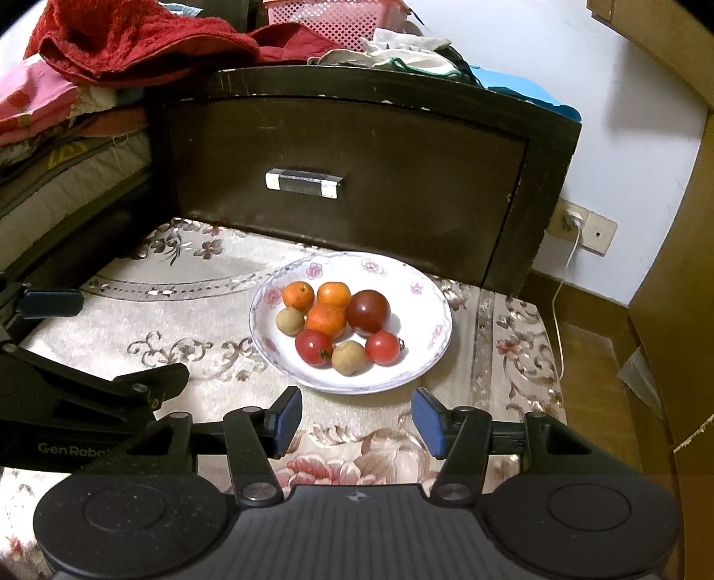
How far is the small red tomato at (383, 347) located from the white flower-rimmed porcelain plate at (420, 321)? Reply in plain English.
They're about 6.1 cm apart.

Estimate the small red tomato at (383, 347)'s real width, not how big it looks in the image. Reply in plain English.
roughly 3.0 cm

I want the one farther from the camera, the white flower-rimmed porcelain plate or the small red tomato at (383, 347). Reply in plain English.
Looks like the white flower-rimmed porcelain plate.

